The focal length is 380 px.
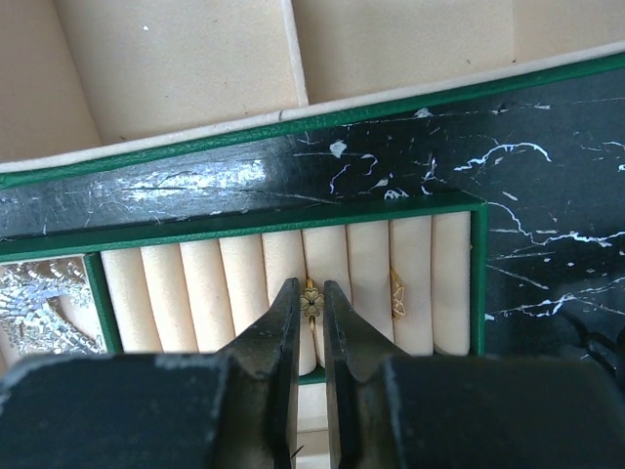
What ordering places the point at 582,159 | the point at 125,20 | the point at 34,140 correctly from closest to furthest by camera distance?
the point at 34,140 < the point at 125,20 < the point at 582,159

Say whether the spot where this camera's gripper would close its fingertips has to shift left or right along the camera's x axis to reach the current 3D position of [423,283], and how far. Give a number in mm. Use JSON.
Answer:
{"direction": "right", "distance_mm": 44}

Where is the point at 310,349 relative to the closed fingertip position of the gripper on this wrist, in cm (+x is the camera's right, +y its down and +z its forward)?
(-0.1, 2.5, 0.6)

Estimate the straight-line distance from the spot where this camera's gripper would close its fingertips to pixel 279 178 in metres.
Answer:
0.047

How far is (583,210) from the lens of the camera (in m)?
0.165

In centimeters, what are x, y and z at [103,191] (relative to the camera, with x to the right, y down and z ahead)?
(-8.8, -1.9, 15.6)

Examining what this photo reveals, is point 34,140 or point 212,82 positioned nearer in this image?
point 34,140

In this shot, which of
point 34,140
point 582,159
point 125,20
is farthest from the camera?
point 582,159

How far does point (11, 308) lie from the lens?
0.517ft

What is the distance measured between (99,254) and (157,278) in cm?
2.4

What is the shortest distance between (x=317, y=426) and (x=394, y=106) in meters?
0.151

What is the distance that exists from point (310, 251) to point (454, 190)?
68mm

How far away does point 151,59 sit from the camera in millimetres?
139

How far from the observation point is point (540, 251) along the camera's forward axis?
0.554ft

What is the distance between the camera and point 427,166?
157mm

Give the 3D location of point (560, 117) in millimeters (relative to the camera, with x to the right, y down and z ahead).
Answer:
(99, -49, 154)

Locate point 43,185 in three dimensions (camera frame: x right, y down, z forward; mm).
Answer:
(-112, -22, 155)

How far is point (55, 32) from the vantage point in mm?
130

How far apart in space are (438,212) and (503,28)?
71mm

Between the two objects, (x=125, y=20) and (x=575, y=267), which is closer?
(x=125, y=20)

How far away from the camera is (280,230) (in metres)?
0.140

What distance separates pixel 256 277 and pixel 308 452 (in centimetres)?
9.7

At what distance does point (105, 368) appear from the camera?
0.109 feet

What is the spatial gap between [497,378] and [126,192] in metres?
0.159

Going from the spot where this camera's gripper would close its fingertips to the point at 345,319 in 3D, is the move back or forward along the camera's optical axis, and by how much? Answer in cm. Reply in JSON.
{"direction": "back", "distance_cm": 4.7}

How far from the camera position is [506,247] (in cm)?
16.8

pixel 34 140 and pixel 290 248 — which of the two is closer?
pixel 34 140
